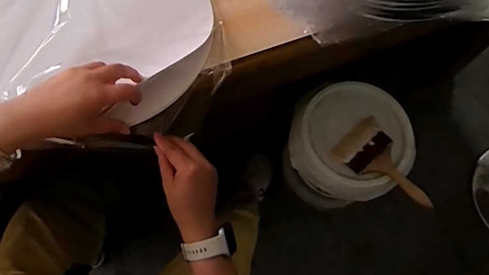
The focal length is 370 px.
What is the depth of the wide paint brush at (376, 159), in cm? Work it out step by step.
Edges: (362, 120), (432, 209)
Real size across the line of sight ≈ 24.0 cm
Apparent size = √((432 - 362)² + (209 - 120)²) = 113 px
Depth = focal length × real size / apparent size = 370 × 24.0 / 113 = 78.6 cm
